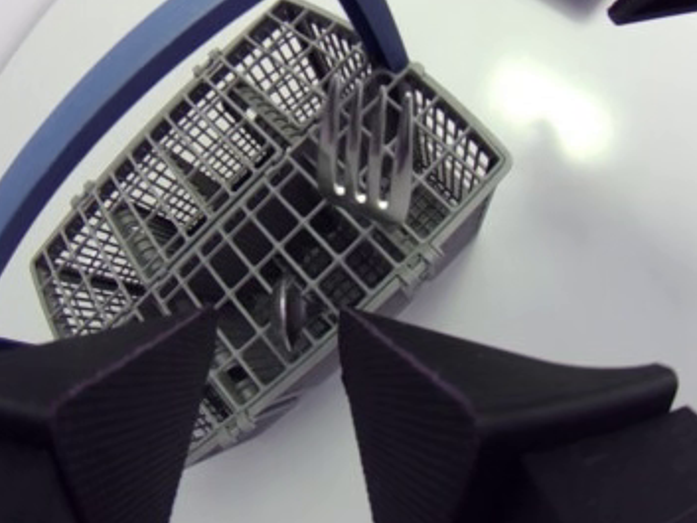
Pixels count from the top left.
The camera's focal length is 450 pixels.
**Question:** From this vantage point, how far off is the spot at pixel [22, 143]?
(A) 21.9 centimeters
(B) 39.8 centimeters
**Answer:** B

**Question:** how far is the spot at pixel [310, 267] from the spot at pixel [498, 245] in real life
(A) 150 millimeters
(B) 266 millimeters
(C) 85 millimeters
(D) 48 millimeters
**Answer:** A

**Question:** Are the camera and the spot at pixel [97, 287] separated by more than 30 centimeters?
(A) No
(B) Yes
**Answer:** A

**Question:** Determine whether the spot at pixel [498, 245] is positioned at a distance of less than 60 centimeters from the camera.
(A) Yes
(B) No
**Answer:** A

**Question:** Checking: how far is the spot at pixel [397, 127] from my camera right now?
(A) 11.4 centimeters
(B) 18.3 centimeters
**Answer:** B

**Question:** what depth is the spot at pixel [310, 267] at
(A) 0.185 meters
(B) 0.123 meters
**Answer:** A

